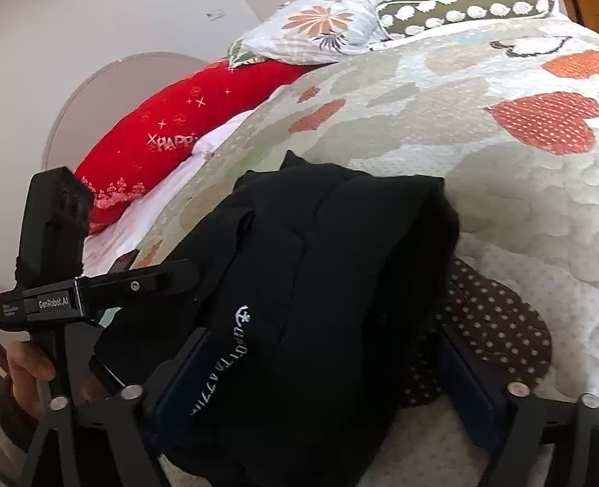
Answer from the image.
> How much farther from the camera is pixel column 248, row 53 than pixel column 436, row 137 in m? A rough figure will do. Leave out the unit.
0.49
> how far pixel column 437, row 96 from the red bolster at column 182, row 122
I need it in m. A rough figure will do. Leave out the unit.
0.72
> From where this photo was taken, how far away is pixel column 550, row 351 in m? A rough figure will do. Leave out the unit.
0.07
> What's the range from the camera to the red bolster at column 182, row 122 in m? A rough figure will do. Leave out the unit.
0.74
> Find how much deeper pixel column 108, row 142 is than pixel column 437, row 96 in this image. I need it in m. A rough figure will do. Leave out the unit.
0.52
